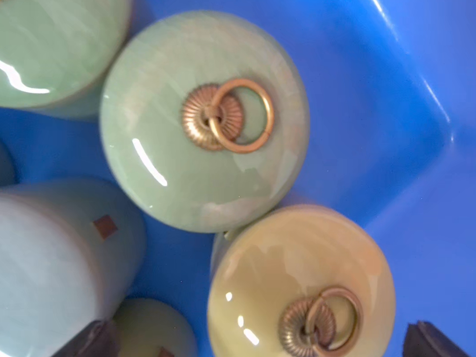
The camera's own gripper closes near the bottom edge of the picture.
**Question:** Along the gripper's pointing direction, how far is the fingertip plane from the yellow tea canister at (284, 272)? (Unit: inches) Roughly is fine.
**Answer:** roughly 1in

